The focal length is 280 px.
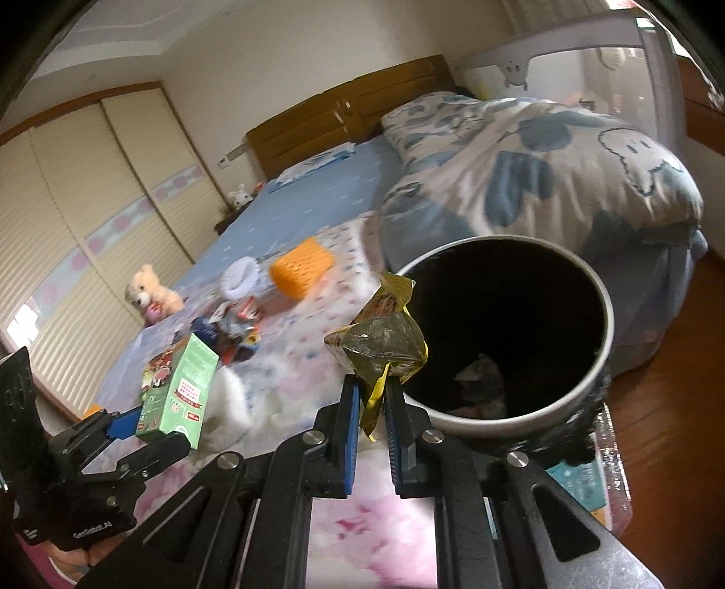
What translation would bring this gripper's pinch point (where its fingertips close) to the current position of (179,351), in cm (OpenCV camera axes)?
(-14.0, -0.7, 4.0)

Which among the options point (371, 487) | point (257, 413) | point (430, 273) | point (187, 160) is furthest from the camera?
point (187, 160)

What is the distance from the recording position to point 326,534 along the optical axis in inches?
5.22

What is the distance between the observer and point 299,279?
12.68 inches

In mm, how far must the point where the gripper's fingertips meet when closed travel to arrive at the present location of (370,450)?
69

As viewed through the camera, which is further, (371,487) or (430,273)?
(430,273)

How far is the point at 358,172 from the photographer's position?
3.904 feet

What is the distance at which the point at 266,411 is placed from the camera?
0.23m

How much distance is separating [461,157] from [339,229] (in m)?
0.26

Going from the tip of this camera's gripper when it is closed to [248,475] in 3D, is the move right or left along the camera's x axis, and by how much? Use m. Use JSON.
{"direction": "left", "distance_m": 0.034}

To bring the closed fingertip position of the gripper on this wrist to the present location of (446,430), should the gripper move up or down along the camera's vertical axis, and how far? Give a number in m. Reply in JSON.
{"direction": "down", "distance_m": 0.036}

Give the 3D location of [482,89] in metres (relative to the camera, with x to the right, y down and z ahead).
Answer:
(0.729, -1.421, 1.252)

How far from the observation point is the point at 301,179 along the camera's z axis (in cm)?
169.6

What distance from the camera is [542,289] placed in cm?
24.5

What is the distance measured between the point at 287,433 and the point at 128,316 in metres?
1.80

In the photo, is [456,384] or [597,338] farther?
[456,384]

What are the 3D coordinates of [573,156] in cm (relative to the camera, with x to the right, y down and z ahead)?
(28.5, -21.5, 26.6)

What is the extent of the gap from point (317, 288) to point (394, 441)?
299 mm

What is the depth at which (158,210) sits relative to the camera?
1.62m

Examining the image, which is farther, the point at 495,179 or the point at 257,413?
the point at 495,179

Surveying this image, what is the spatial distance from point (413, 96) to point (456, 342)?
2206 millimetres

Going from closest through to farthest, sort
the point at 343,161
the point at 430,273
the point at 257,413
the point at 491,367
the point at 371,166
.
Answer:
the point at 257,413 < the point at 430,273 < the point at 491,367 < the point at 371,166 < the point at 343,161

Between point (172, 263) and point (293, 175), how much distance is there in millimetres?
1143

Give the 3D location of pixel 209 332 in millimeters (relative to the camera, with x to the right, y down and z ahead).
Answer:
(-209, 28, 323)

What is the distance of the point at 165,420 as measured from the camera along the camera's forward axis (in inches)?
4.88

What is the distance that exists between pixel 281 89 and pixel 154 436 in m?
2.58

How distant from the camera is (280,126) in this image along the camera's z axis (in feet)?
6.25
